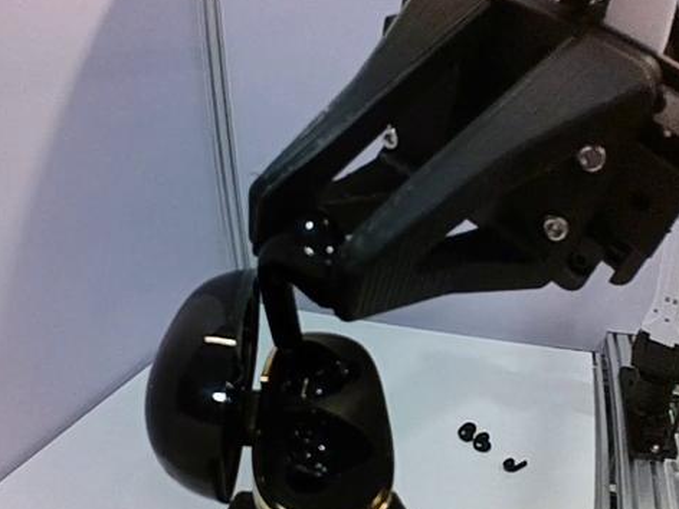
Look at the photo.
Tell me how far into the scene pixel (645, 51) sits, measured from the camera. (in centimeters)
10.0 centimeters.
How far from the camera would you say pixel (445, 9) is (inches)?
4.1 inches.
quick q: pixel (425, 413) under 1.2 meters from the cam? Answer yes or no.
Yes.
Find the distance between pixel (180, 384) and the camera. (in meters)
0.081 meters.
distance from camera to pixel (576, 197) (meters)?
0.105 meters.
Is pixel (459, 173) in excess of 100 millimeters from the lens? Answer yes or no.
No.
